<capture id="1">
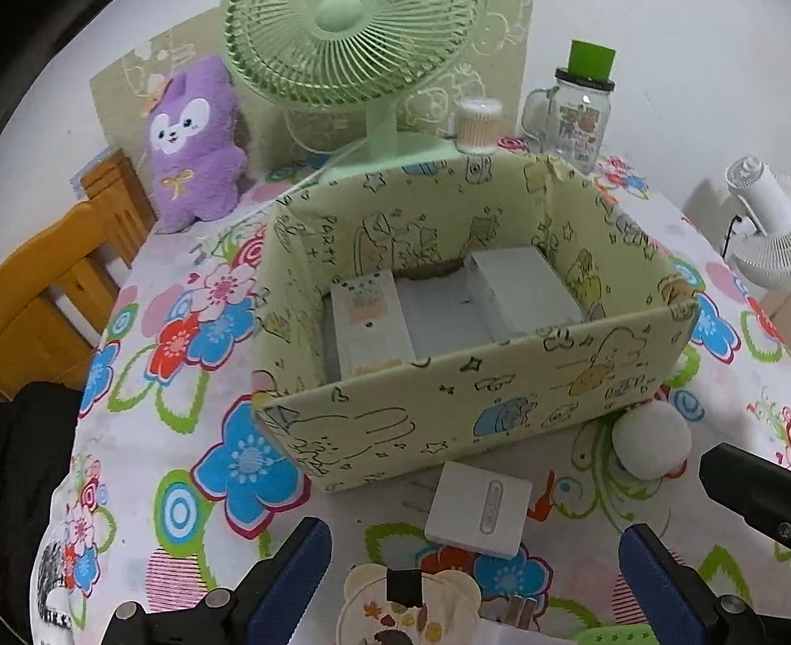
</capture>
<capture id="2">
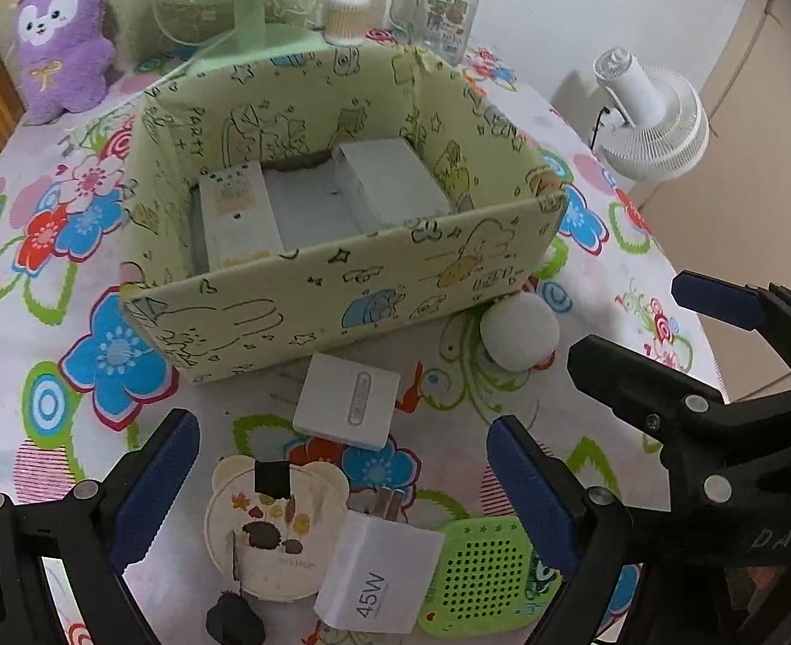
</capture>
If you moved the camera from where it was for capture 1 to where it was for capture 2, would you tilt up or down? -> down
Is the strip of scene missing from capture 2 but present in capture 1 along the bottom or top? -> top
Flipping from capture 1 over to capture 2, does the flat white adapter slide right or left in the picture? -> left
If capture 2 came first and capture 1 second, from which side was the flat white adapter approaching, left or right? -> left
